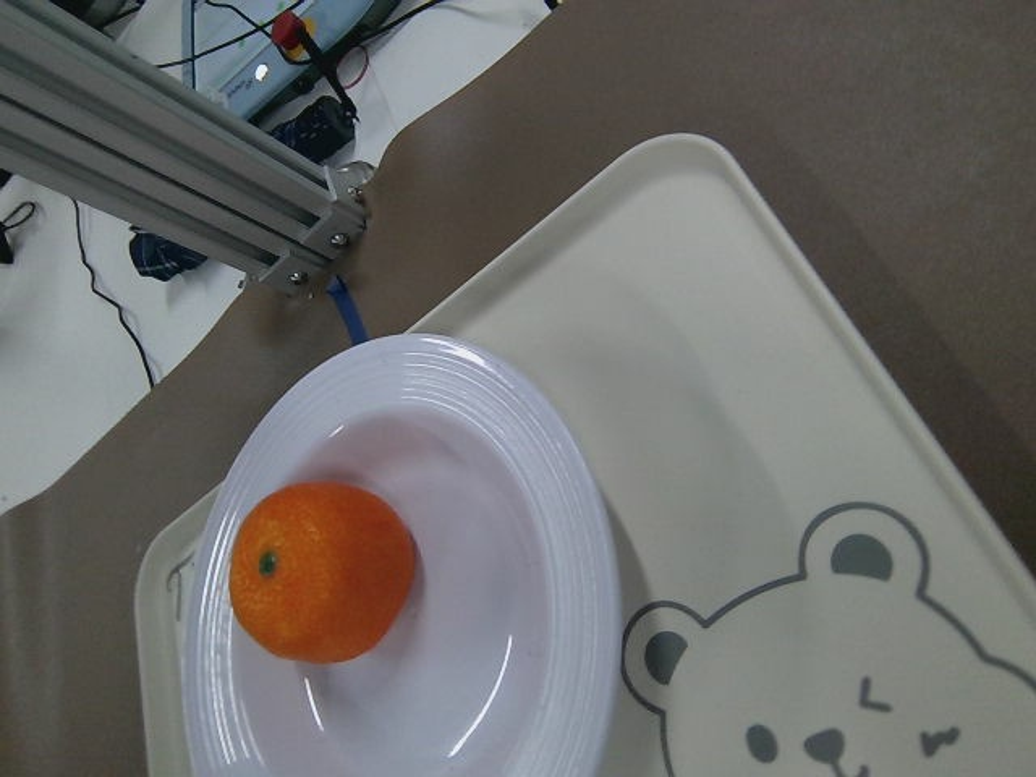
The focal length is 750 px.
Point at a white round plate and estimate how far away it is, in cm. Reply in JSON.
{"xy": [494, 670], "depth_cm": 28.1}
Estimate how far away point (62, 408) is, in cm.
79.6
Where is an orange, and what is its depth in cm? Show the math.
Location: (321, 557)
Edge pixels: (232, 562), (411, 582)
Size in pixels = sqrt((411 - 232)^2 + (582 - 562)^2) = 180 px
True size ≈ 7.0 cm
Distance = focal length * true size / size in pixels = 750 * 7.0 / 180 = 29.2 cm
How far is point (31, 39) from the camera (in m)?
0.273
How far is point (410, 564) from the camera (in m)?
0.310
